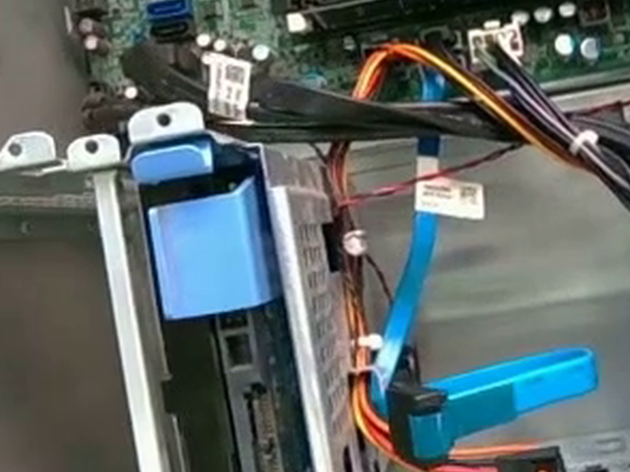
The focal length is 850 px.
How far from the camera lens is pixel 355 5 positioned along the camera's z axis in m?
0.302

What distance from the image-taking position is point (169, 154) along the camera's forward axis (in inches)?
7.51

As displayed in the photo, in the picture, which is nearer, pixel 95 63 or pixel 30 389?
pixel 30 389

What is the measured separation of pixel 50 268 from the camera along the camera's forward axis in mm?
301

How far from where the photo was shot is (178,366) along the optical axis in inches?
7.90

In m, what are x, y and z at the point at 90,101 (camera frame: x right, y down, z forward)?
(-0.081, -0.049, 0.319)

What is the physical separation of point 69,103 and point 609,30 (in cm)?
20.7

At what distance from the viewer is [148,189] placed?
7.89 inches

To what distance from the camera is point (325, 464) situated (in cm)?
20.2

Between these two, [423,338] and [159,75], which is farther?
[423,338]

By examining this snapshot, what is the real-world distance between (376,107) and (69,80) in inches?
5.21

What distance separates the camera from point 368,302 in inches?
11.67

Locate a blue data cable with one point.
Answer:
(494,394)

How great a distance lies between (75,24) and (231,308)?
191mm

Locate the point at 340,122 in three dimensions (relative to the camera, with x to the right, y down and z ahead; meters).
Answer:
(0.009, -0.036, 0.269)

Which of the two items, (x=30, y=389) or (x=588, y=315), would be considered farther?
(x=588, y=315)

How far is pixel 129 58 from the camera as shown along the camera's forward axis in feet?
0.994

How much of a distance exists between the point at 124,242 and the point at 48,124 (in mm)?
125
